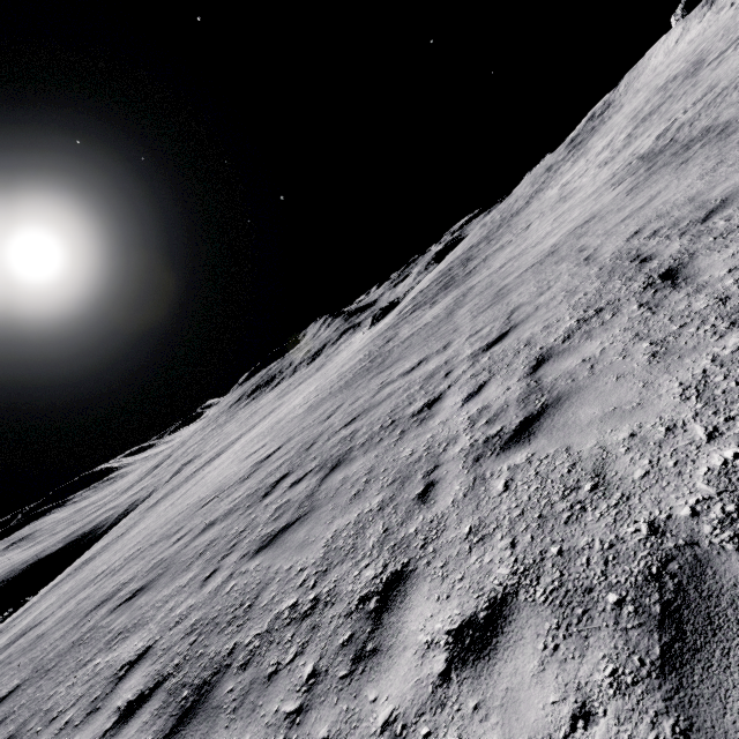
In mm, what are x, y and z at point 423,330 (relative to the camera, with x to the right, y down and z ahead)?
(2339, -1685, 16094)

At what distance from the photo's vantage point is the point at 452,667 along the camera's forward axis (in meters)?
2.36

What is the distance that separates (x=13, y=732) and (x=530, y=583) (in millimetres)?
7567

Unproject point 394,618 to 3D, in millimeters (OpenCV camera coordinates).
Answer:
(203, 2031, 3016)

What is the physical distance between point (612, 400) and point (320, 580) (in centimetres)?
363

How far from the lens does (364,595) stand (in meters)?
3.47

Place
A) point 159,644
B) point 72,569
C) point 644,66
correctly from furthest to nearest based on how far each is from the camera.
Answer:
point 644,66 → point 72,569 → point 159,644

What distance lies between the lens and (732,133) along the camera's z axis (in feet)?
33.7

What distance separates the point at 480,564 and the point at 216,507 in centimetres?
896

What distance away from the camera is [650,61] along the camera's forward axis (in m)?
55.5

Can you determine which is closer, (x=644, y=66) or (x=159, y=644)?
(x=159, y=644)

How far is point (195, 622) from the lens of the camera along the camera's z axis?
4.90 metres

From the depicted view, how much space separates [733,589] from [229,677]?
4.06 metres

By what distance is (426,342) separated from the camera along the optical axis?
13172mm

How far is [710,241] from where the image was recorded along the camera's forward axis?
546 cm

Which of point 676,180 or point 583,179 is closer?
point 676,180

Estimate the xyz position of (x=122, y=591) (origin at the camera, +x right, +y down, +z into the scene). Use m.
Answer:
(-5.41, 4.87, 8.10)

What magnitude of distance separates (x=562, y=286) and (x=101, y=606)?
12.4m

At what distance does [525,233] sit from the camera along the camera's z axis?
2438 centimetres

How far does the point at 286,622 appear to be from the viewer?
378cm

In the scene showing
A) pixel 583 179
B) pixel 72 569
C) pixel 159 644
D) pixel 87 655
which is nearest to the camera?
pixel 159 644

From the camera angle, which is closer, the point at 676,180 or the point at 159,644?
the point at 159,644

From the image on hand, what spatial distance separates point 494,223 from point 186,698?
181 ft
